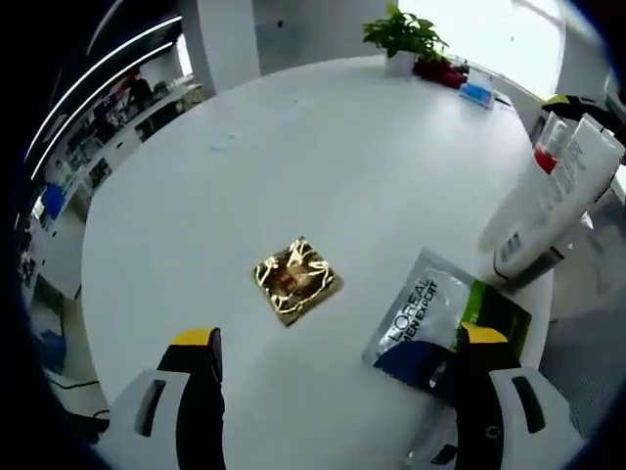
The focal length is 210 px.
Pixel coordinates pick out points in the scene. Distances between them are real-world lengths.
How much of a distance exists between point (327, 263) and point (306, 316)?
5.1cm

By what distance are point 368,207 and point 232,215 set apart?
0.516ft

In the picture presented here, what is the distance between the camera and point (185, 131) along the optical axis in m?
0.421

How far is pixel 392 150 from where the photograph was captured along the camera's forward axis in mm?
283

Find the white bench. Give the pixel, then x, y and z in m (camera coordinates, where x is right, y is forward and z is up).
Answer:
(293, 147), at (-0.059, 0.296, 0.145)

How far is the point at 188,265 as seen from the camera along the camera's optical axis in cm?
18.8

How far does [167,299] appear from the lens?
16.6 centimetres

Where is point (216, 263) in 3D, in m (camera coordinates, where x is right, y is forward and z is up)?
(-0.119, 0.189, -0.024)

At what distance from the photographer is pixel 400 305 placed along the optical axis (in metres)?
0.160

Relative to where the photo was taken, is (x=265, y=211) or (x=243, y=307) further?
(x=265, y=211)

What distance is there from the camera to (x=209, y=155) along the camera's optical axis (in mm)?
313

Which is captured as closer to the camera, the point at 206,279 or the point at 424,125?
the point at 206,279

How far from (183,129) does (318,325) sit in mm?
659

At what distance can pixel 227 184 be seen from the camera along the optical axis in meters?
0.257

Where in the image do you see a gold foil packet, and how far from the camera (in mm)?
[296, 280], 178 mm

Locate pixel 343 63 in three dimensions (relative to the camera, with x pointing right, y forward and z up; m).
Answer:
(0.065, 0.832, 0.984)

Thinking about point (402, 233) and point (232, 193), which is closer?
point (402, 233)

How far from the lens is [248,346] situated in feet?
0.480
